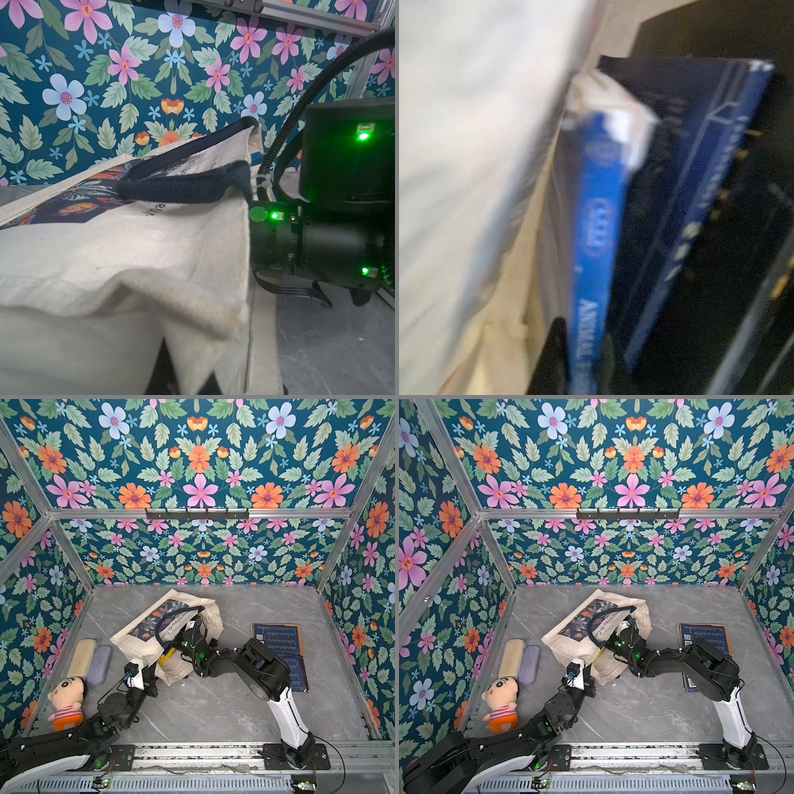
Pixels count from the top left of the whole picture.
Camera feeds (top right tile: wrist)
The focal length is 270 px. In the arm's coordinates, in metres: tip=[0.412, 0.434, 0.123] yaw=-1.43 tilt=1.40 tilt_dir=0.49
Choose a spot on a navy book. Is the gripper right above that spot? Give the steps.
Navy book: at (698, 175)
Where the gripper would land: (656, 343)
Gap right in the picture: about 0.048 m
Gap up in the picture: about 0.040 m
Picture right, in the arm's axes = (cos(yaw), sin(yaw)) = (cos(-1.43), sin(-1.43)) = (0.140, -0.990)
Picture up, in the arm's axes = (-sin(yaw), cos(yaw)) = (0.990, 0.140)
Move = gap right * picture right + gap up * picture up = 0.048 * (0.140, -0.990) + 0.040 * (0.990, 0.140) = (0.046, -0.042) m
Goal = tip + move = (0.412, 0.434) + (0.046, -0.042) = (0.458, 0.392) m
Distance to move = sqrt(0.046^2 + (-0.042)^2) = 0.062 m
Lined up (within 0.02 m)? 0.062 >= 0.02, so no
